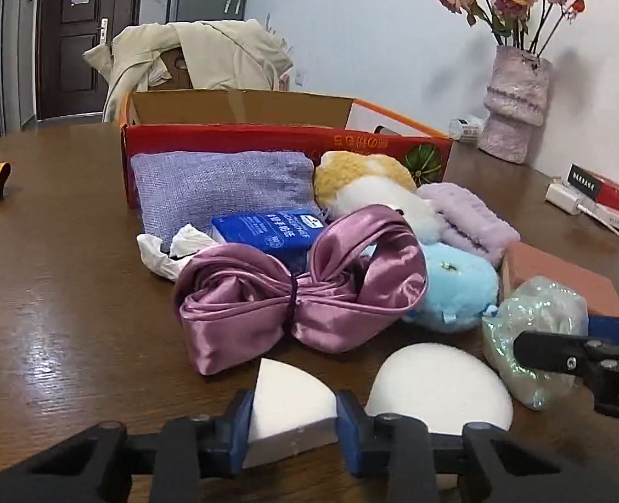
Query: Which of point (67, 101) or the purple satin bow at (298, 284) is the shorter distance from the camera? Reply in plain English.
Result: The purple satin bow at (298, 284) is nearer the lens.
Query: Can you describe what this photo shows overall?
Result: A dark wooden table holds a pile of soft items, including folded cloths, a shiny satin bow-shaped item, plush toys and white sponges, with an open red cardboard box behind them. A gripper at the bottom has a white wedge between its jaws. In the background there are flowers in a vase, a chair with a pale garment over it and a dark door.
Query: Is the camera closer to the white round sponge at (441, 389) than to the purple knit cloth at (216, 186)? Return a boolean.
Result: true
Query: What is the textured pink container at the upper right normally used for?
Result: Holding flowers
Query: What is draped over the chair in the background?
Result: A cream-colored garment or cloth
